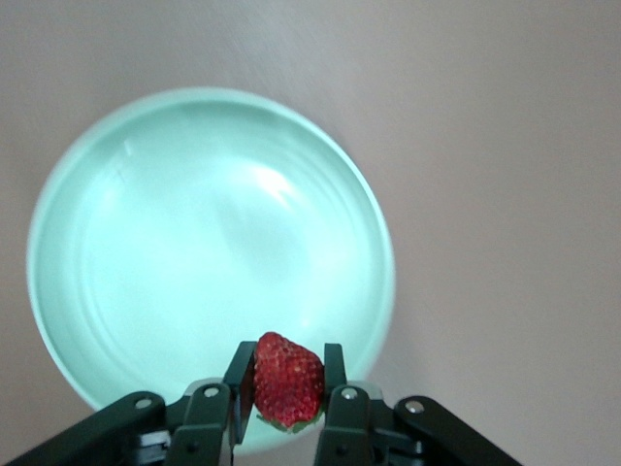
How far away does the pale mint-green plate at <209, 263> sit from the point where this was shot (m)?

0.225 m.

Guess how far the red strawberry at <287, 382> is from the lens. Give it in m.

0.130 m.

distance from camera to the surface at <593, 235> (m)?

0.234 m.

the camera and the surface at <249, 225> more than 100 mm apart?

Yes.

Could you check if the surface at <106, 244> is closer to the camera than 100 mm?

No.

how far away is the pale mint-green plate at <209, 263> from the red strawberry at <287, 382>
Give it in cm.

11.5 cm.

